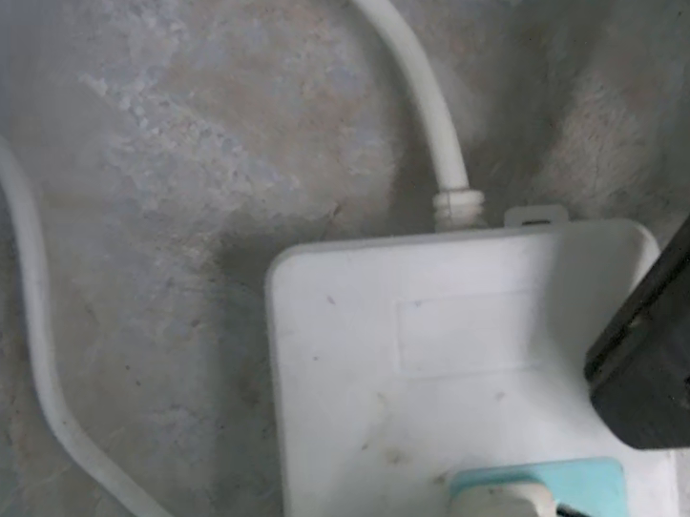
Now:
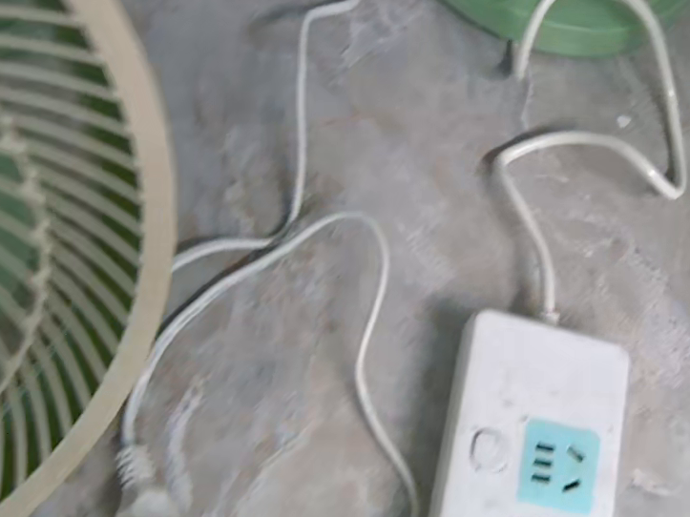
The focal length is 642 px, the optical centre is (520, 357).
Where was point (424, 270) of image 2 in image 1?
[176, 165]
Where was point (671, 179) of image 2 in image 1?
out of view
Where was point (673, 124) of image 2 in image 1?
out of view
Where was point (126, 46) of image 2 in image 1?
out of view
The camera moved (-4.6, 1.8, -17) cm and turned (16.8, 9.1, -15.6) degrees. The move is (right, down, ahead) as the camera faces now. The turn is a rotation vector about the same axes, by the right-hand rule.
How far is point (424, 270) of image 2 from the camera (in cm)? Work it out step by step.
In image 1: (176, 165)
Lens distortion: small, but non-square pixels can throw off triangulation
Estimated depth ≈ 31.1 cm
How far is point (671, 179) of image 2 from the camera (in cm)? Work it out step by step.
In image 1: out of view, so can't triangulate
Estimated depth ≈ 35.9 cm
